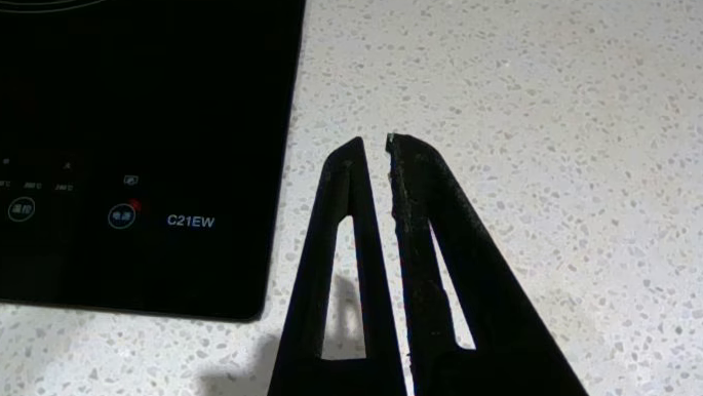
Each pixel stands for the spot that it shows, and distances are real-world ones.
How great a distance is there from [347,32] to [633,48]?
151 mm

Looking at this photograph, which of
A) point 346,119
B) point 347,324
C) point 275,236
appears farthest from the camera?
point 346,119

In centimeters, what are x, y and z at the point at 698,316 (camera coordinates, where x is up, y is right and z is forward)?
(-5.0, 14.7, 28.5)

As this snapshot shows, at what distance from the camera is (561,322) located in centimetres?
28.3

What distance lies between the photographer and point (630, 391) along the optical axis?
10.67 inches

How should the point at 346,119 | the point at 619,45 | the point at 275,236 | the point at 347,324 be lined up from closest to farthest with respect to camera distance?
the point at 347,324 < the point at 275,236 < the point at 346,119 < the point at 619,45

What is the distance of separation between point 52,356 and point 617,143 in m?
0.27

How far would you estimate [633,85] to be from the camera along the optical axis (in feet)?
1.11

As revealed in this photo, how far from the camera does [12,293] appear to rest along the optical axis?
27.8 centimetres

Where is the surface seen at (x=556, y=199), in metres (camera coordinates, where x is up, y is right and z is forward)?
(0.000, 0.094, 0.308)

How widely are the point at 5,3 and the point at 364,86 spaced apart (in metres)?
0.20

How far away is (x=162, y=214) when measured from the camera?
0.968ft

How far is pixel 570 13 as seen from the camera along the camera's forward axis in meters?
0.36

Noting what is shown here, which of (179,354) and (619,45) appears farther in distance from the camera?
(619,45)

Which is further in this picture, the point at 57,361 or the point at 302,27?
the point at 302,27

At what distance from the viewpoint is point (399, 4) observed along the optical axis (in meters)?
0.36

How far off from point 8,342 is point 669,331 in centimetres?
27.7

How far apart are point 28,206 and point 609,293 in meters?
0.26

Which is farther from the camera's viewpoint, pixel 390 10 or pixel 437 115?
pixel 390 10

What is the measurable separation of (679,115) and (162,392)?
0.900ft

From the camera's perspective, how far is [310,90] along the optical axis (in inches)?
13.06

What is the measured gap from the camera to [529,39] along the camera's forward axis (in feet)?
1.15

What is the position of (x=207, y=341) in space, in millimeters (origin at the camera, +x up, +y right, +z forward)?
(-59, -60, 276)
